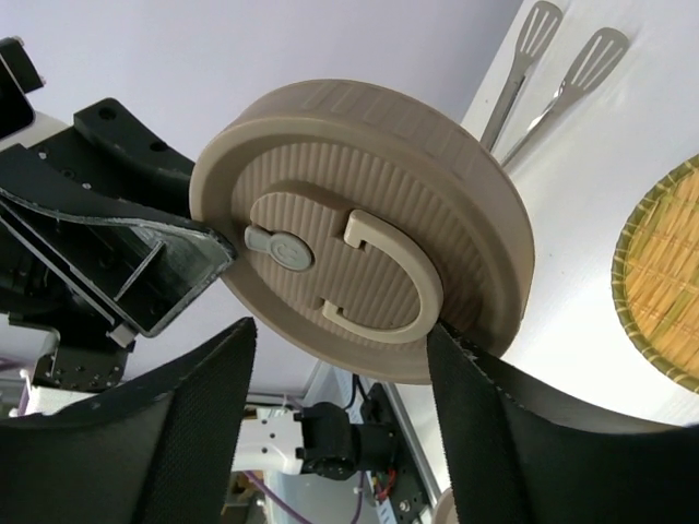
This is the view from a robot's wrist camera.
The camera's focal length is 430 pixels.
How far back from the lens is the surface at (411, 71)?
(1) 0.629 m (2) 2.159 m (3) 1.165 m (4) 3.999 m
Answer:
1
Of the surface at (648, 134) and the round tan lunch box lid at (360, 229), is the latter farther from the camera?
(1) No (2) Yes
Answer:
1
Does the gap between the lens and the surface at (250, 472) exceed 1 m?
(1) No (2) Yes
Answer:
1
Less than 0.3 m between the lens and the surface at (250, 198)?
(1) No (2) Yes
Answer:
2
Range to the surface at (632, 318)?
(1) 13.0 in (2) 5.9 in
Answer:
1
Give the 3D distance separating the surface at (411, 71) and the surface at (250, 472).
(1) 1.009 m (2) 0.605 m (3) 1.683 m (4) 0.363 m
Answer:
2
